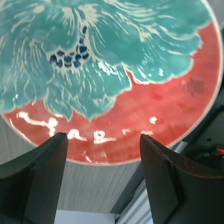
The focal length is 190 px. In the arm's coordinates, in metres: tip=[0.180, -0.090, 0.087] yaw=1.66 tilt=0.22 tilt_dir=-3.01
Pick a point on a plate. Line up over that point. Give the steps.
Plate: pixel (98, 70)
Spot straight below the gripper: (104, 96)
Gap right in the image ~ -0.005 m
Gap up in the image ~ 0.031 m
Image right, in the arm's axes = (cos(yaw), sin(yaw)) = (cos(1.66), sin(1.66)) = (-0.089, 0.996)
Image up, in the arm's axes = (-sin(yaw), cos(yaw)) = (-0.996, -0.089)
Move = gap right * image right + gap up * image up = -0.005 * (-0.089, 0.996) + 0.031 * (-0.996, -0.089) = (-0.030, -0.008) m
New position = tip + move = (0.180, -0.090) + (-0.030, -0.008) = (0.150, -0.098) m
Distance to move = sqrt((-0.030)**2 + (-0.008)**2) = 0.031 m
Already lined up (within 0.02 m)? 0.031 >= 0.02, so no
